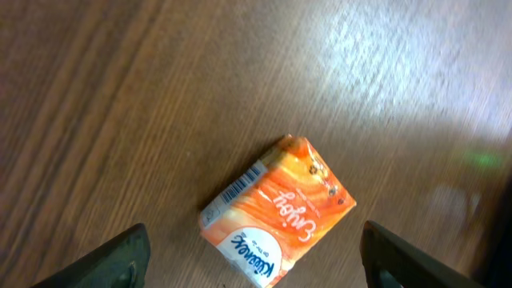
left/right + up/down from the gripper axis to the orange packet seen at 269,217 right by 0.7 cm / down by 2.0 cm
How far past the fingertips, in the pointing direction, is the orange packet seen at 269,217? 3.3 cm
